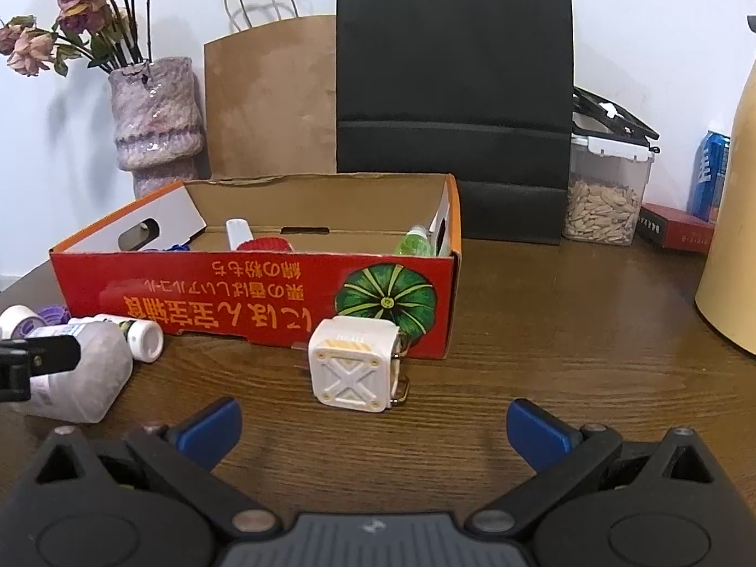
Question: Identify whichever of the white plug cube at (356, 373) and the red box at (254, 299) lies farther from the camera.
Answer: The red box is the more distant one.

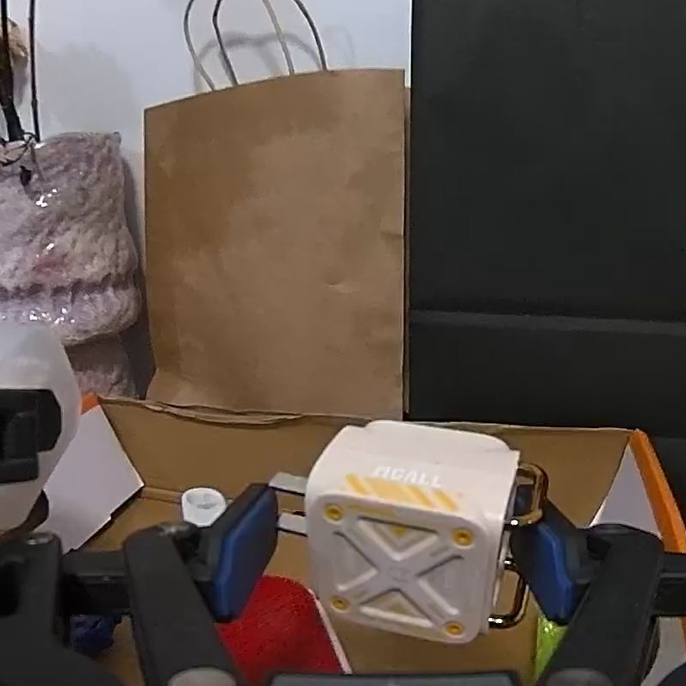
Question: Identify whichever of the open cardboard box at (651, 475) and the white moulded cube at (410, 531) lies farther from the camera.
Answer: The open cardboard box is the more distant one.

